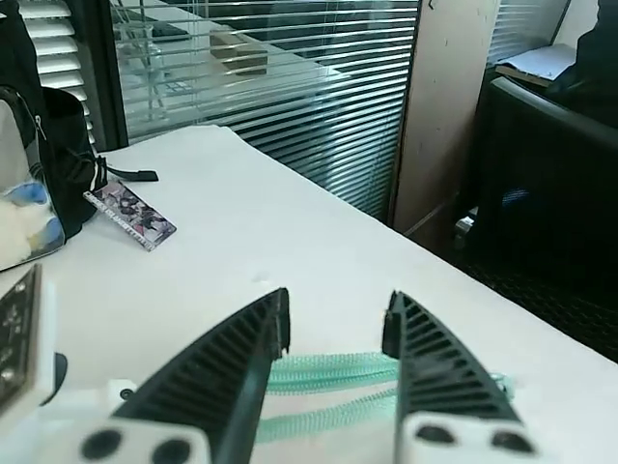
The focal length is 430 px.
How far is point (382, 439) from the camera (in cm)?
36.3
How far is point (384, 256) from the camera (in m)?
0.56
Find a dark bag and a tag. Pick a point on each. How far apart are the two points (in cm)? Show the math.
Dark bag: pixel (39, 145), depth ≈ 42.5 cm
Tag: pixel (131, 215), depth ≈ 52.7 cm
Difference across the image ≈ 7.9 cm
Depth difference = 52.7 − 42.5 = 10.2 cm
Distance = √(difference across the image² + depth difference²) = √(7.9² + 10.2²) = 12.9 cm
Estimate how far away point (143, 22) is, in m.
0.67
